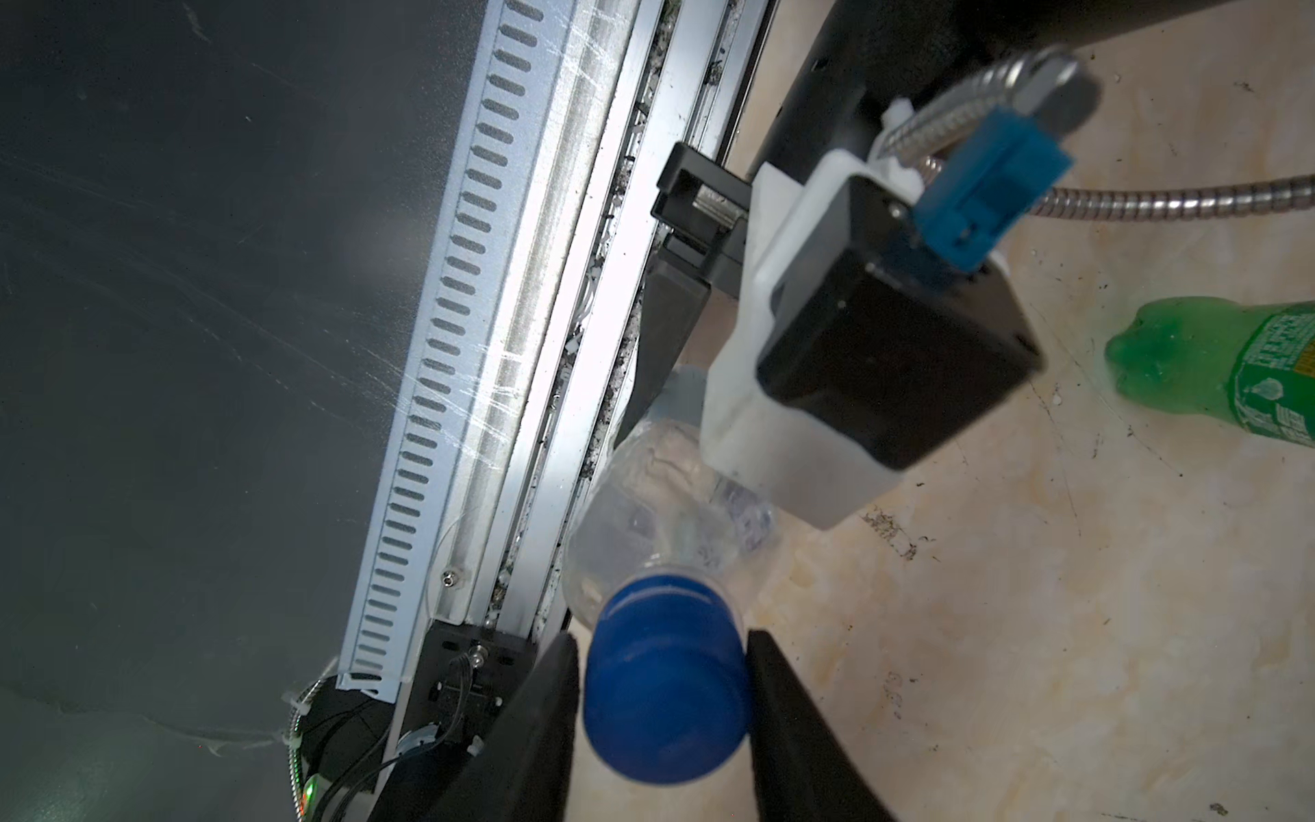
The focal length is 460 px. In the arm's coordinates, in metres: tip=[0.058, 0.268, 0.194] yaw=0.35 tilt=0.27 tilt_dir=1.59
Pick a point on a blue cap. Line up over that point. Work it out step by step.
Blue cap: pixel (666, 700)
Where the gripper would land: (665, 666)
Gap right in the image ≈ -0.001 m
Gap up in the image ≈ 0.006 m, ignoring height (the point only appears below the landing spot because of the viewpoint)
Image right, in the arm's axes = (cos(yaw), sin(yaw)) = (cos(0.35), sin(0.35)) = (0.939, 0.343)
Image up, in the arm's axes = (-sin(yaw), cos(yaw)) = (-0.343, 0.939)
Move = gap right × image right + gap up × image up = -0.001 × (0.939, 0.343) + 0.006 × (-0.343, 0.939) = (-0.003, 0.005) m
Target = tip + move = (0.058, 0.268) + (-0.003, 0.005) = (0.055, 0.273) m
Length of the move = √((-0.003)² + 0.005²) = 0.006 m
Lined up already (within 0.02 m)? 0.006 < 0.02, so yes
